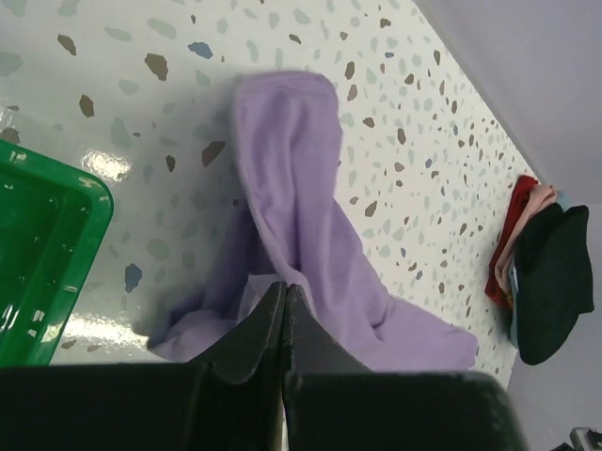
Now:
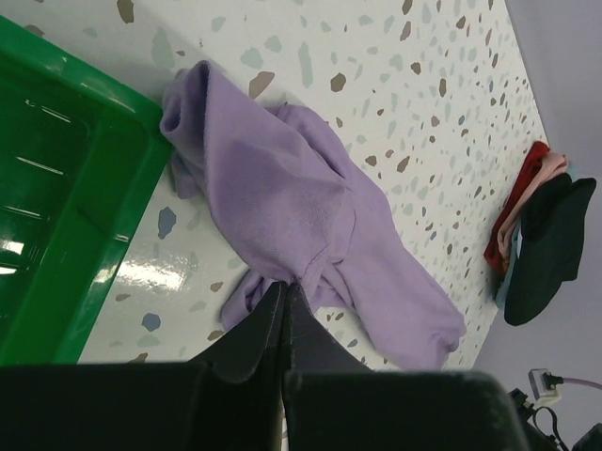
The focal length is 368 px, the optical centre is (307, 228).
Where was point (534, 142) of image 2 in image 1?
[519, 176]
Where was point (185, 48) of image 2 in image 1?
[141, 130]
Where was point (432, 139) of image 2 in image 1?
[399, 183]
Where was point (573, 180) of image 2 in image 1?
[564, 210]
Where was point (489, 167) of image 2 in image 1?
[471, 204]
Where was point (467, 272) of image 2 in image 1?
[468, 310]
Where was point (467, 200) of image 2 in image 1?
[451, 238]
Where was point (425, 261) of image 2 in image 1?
[415, 302]
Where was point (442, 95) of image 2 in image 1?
[402, 143]
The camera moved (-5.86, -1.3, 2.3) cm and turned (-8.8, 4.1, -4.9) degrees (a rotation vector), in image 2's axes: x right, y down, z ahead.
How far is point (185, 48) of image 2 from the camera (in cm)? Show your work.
Same point in image 1: (141, 130)
Lens distortion: small
Corrected for the turn = (141, 130) rotated by (8.8, -4.1, 4.9) degrees = (110, 45)
Disparity in x = 110 - 185 = -75 px
Pixels from centre = 110 - 307 = -197 px
Depth = (focal length × move right - pixels from centre × move ahead) / disparity = (368 × (-5.86) - (-197) × 2.3) / (-75) = (-2156.48 - (-453.1)) / (-75) = -1703.38 / (-75) = 22.7 cm
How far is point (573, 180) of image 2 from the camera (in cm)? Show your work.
Same point in image 1: (564, 210)
Lens distortion: small
Corrected for the turn = (564, 210) rotated by (8.8, -4.1, 4.9) degrees = (533, 175)
Disparity in x = 533 - 573 = -40 px
Pixels from centre = 533 - 307 = 226 px
Depth = (focal length × move right - pixels from centre × move ahead) / disparity = (368 × (-5.86) - 226 × 2.3) / (-40) = (-2156.48 - 519.8) / (-40) = -2676.28 / (-40) = 66.9 cm
